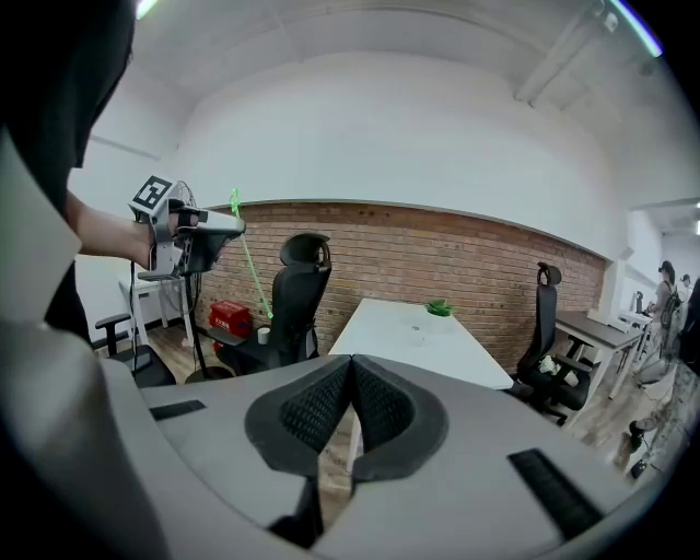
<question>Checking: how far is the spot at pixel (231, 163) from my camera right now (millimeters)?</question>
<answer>1133 millimeters</answer>
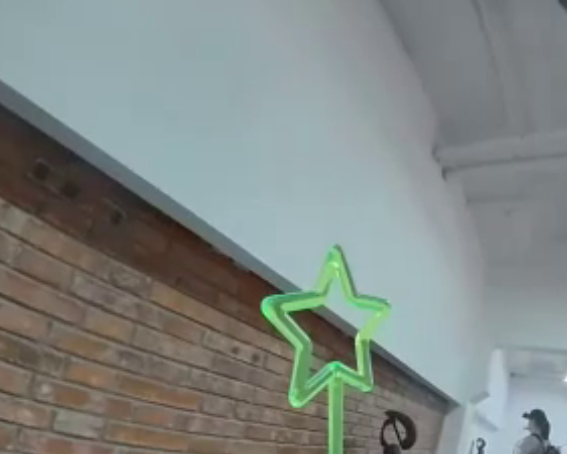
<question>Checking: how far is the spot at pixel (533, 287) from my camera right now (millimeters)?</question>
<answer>2439 millimeters</answer>
